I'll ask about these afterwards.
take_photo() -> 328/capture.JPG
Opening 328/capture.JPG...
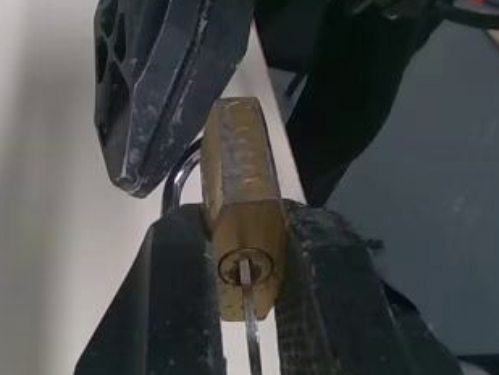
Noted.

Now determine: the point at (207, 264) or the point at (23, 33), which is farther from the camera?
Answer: point at (23, 33)
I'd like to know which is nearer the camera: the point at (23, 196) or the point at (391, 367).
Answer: point at (391, 367)
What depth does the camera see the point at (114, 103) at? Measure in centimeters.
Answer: 12.3
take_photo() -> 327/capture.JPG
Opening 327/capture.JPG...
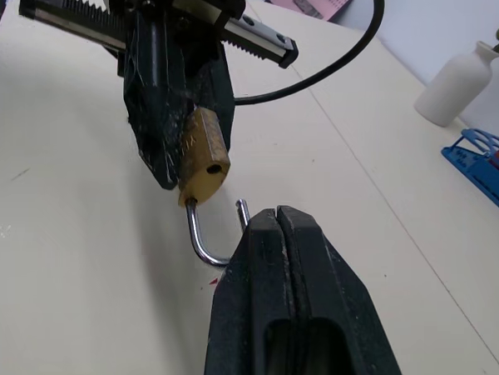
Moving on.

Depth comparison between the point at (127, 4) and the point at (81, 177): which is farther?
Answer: point at (81, 177)
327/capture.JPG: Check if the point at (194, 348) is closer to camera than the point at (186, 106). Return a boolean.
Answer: false
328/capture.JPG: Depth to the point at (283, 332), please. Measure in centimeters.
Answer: 9.2
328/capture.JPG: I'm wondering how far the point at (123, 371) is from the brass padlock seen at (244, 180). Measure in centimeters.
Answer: 3.3
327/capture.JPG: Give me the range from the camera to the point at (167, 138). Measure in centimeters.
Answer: 9.9
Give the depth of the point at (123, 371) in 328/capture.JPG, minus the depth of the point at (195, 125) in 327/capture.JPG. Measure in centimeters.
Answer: -3.7
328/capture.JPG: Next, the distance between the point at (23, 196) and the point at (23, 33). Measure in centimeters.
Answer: 12.1
